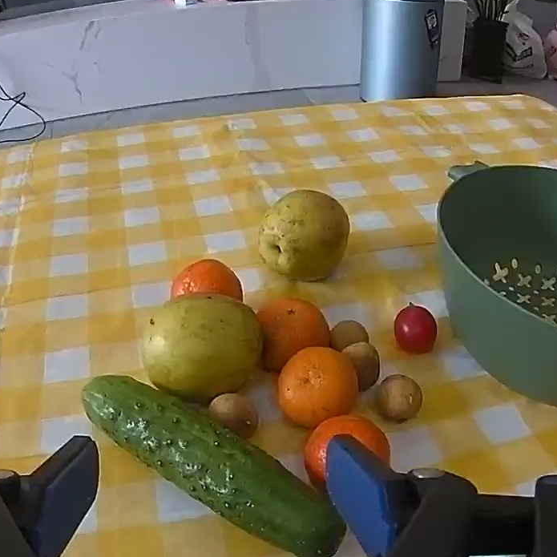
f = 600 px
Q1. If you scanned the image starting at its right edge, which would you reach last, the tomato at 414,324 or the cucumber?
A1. the cucumber

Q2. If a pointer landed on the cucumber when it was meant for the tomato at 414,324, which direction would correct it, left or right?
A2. right

